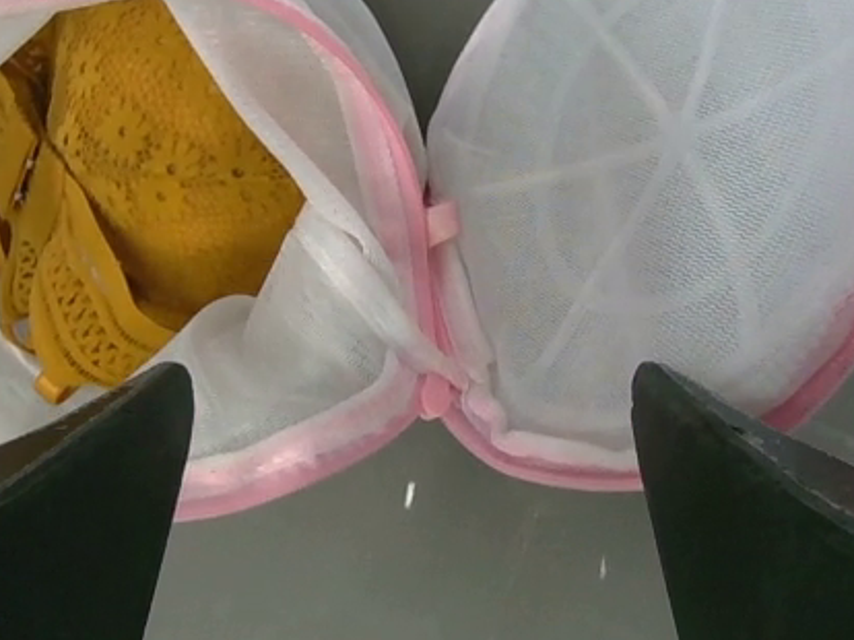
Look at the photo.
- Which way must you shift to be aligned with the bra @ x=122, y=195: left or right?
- I'm going with left.
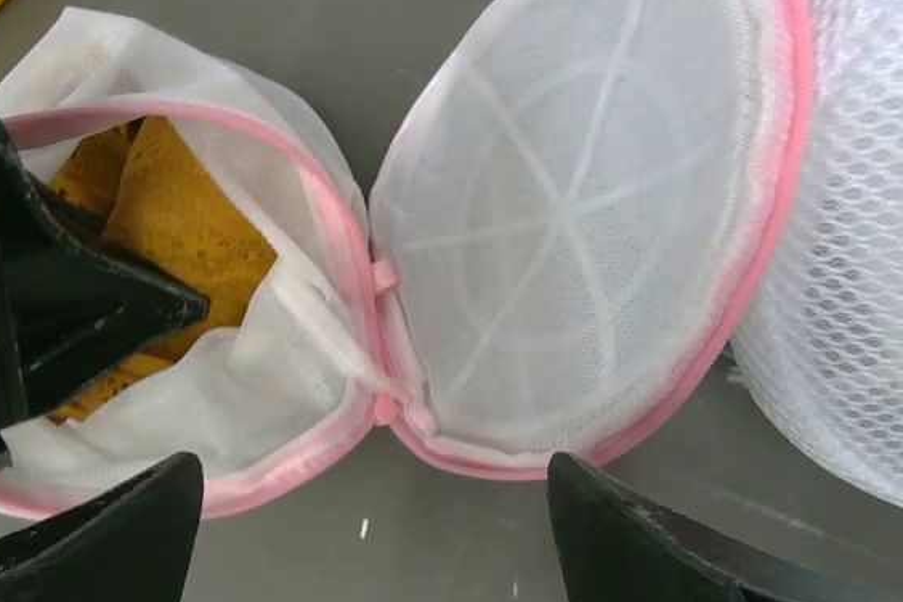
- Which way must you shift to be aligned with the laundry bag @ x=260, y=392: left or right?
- I'm going with left.
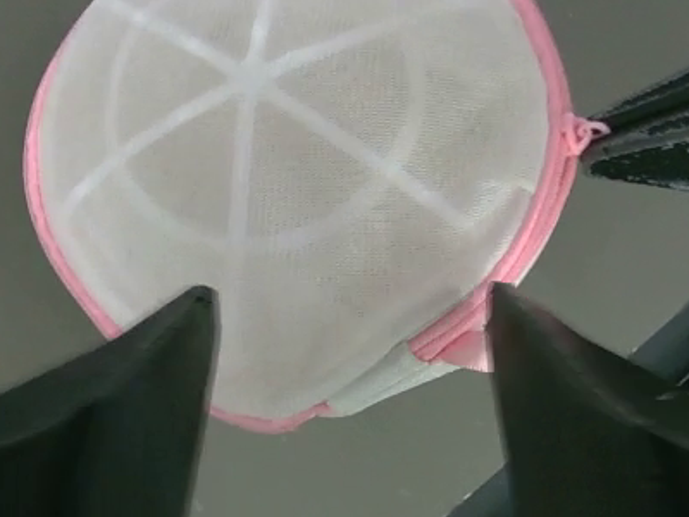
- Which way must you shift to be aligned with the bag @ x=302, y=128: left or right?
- I'm going with left.
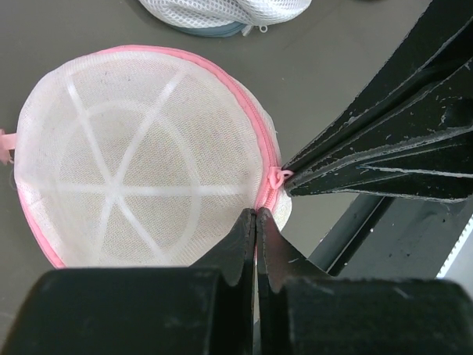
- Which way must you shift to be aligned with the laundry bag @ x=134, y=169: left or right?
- I'm going with left.
